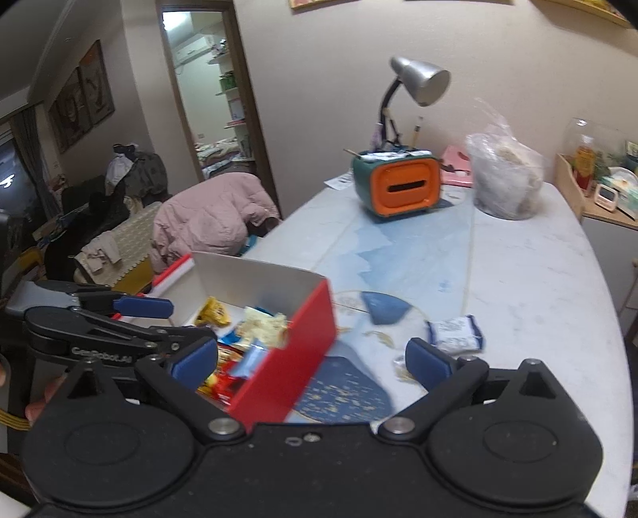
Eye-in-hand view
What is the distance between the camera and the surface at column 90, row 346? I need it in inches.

Approximately 4.6in

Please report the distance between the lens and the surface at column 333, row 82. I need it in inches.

Approximately 39.4in

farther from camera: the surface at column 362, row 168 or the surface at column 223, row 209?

The surface at column 223, row 209

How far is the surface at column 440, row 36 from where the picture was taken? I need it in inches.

Approximately 27.7in

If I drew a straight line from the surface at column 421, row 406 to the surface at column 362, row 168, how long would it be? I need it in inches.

Approximately 25.5in

